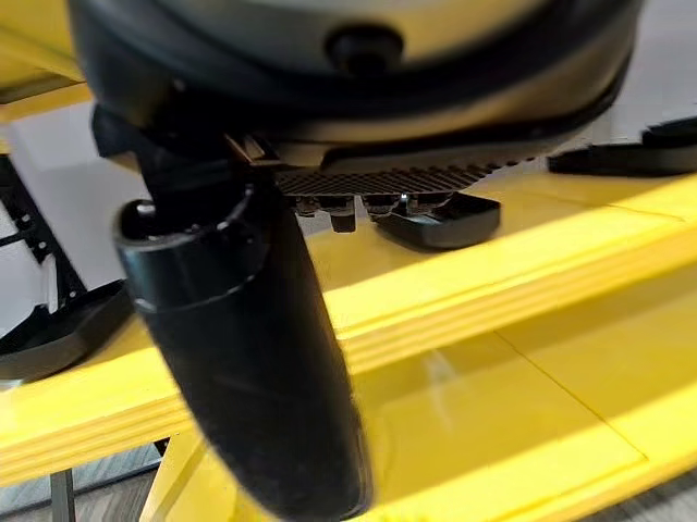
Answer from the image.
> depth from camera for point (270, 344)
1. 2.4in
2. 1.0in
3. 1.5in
1
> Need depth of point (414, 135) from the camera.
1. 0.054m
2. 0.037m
1
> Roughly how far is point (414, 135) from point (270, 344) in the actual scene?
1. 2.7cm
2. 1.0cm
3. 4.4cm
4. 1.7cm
3
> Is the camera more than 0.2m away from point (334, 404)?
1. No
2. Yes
1
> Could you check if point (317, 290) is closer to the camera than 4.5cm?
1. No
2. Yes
1
